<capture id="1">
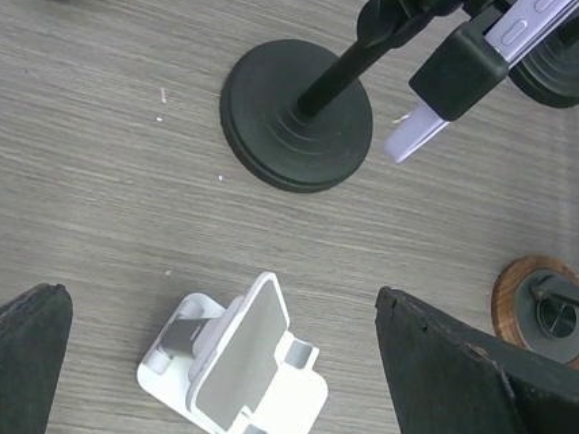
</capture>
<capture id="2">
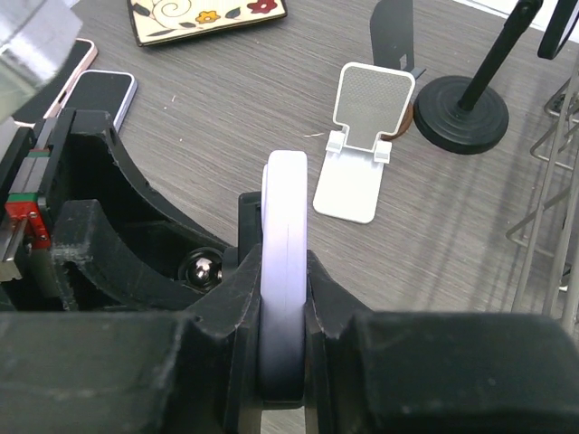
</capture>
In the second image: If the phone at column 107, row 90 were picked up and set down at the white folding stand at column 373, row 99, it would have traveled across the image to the right.
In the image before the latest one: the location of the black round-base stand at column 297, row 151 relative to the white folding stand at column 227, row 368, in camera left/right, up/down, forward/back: 44 millimetres right, 108 millimetres up and 135 millimetres forward
